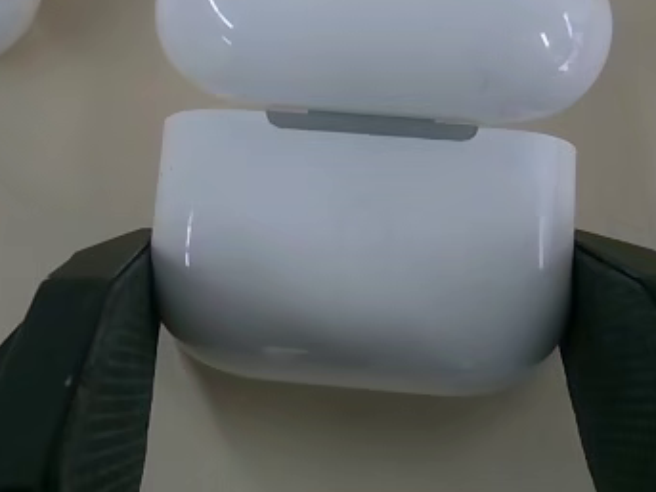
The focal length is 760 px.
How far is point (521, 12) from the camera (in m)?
0.076
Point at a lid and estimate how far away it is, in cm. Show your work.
Pixel: (446, 27)
Edges: (160, 9), (608, 37)
Size in the image = √((608 − 160)² + (37 − 9)²) = 449 px
True size ≈ 4.7 cm
Depth = focal length × true size ÷ size in the image = 760 × 4.7 ÷ 449 = 8.0 cm
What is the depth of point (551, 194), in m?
0.085
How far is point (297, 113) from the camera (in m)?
0.087
